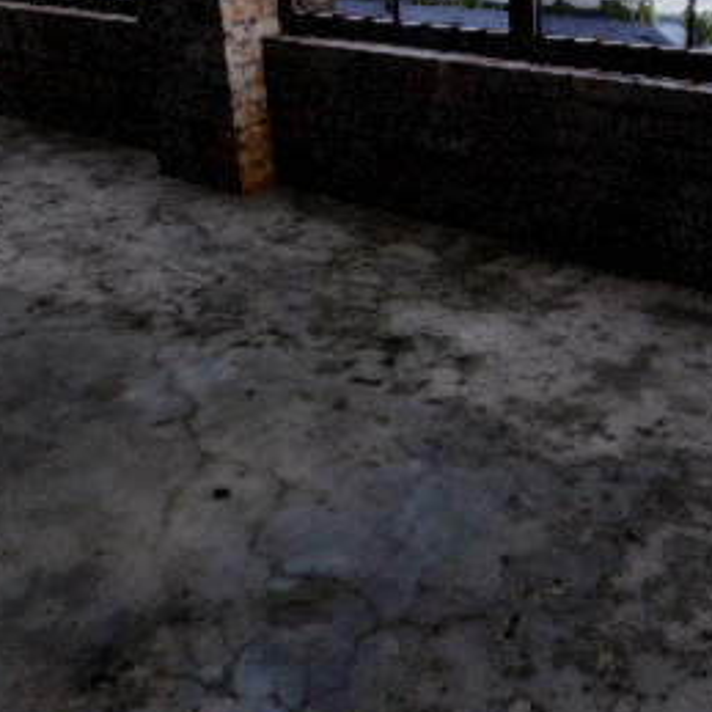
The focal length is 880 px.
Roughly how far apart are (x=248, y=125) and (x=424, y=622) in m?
2.66

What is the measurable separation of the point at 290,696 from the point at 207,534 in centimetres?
49

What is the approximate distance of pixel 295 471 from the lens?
91.2 inches

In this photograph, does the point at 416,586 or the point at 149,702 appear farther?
the point at 416,586

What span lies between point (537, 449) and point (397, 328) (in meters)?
0.75

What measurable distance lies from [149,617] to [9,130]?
164 inches

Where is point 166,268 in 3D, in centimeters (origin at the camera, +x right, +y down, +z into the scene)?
(-70, -36, 343)

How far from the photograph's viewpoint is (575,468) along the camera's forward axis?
2210 millimetres

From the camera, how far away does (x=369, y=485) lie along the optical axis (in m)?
2.24

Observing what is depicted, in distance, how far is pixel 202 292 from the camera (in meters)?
3.22

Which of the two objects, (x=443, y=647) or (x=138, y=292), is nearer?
(x=443, y=647)

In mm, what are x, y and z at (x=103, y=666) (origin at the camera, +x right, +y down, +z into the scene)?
(-453, 546, 1883)

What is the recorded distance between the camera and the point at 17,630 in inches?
78.1

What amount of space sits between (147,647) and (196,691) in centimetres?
16

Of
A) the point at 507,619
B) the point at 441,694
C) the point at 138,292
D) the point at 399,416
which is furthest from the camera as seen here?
the point at 138,292

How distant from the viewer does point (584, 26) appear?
13.7 metres

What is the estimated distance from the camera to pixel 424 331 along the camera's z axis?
2850mm

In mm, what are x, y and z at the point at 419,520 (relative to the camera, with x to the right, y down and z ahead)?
(156, 350, 2118)

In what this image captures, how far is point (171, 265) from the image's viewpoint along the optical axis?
11.3ft

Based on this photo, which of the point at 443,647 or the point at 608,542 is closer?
the point at 443,647

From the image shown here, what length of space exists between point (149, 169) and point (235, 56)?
0.96m

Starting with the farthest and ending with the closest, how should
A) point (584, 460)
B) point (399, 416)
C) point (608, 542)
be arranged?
point (399, 416) > point (584, 460) > point (608, 542)

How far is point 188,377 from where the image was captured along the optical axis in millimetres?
2738
